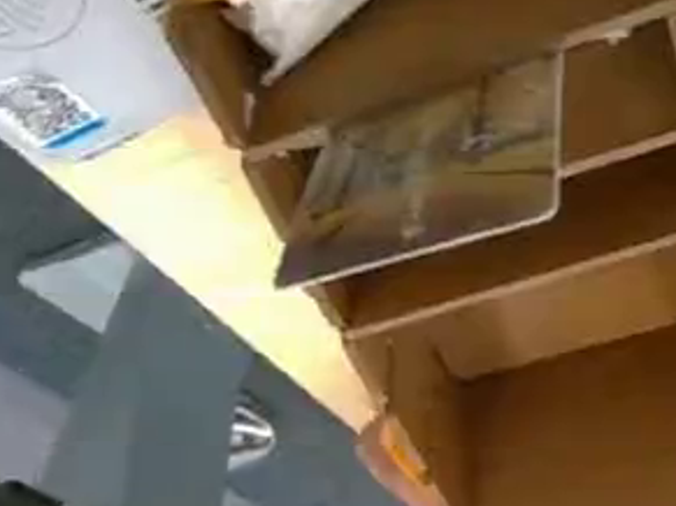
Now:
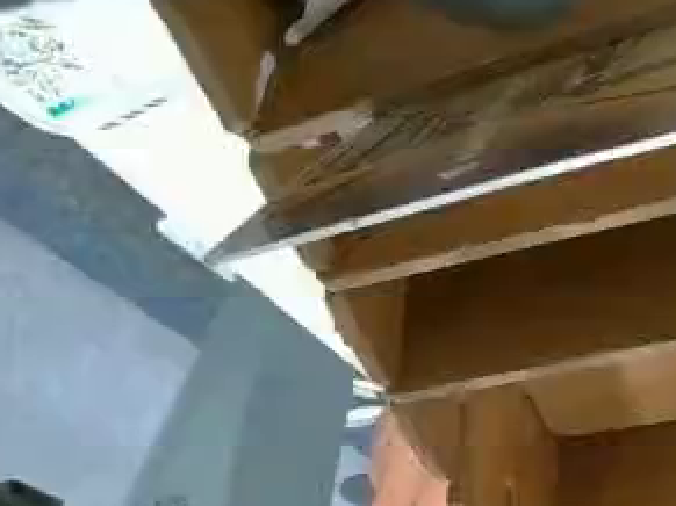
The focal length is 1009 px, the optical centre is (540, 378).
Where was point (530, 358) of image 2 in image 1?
[441, 298]
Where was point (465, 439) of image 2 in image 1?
[392, 383]
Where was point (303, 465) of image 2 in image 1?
out of view
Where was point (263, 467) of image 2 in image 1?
out of view
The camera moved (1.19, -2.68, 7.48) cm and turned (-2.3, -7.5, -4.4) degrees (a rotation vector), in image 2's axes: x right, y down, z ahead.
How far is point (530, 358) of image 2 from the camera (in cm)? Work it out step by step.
In image 1: (441, 298)
Lens distortion: small
Without the rotation = (441, 298) rotated by (2.3, 7.5, 4.4) degrees = (581, 255)
Disparity in y = 255 - 358 = -103 px
Pixels from centre = 255 - 378 = -123 px
Depth = (focal length * move down - pixels from centre * move ahead) / disparity = (1009 * (-2.68) - (-123) * 7.48) / (-103) = (-2704.12 - (-920.04)) / (-103) = -1784.08 / (-103) = 17.3 cm
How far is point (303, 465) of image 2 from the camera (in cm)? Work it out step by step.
In image 1: out of view, so can't triangulate
Depth by eye ≈ 139.8 cm
